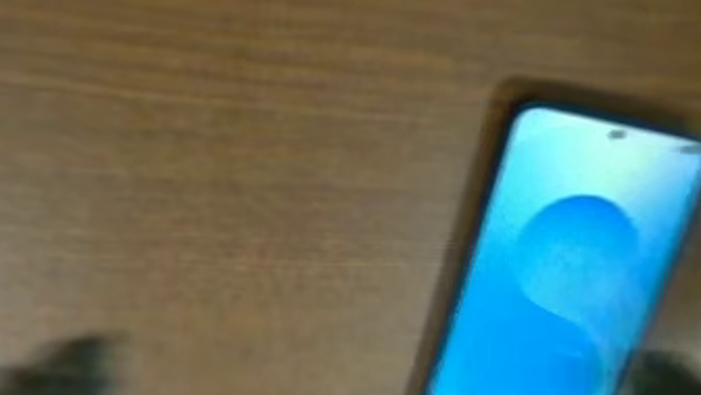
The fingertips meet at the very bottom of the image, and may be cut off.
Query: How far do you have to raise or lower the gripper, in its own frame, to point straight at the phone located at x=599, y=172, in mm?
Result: down 38
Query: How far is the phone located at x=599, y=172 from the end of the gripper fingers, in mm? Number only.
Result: 156
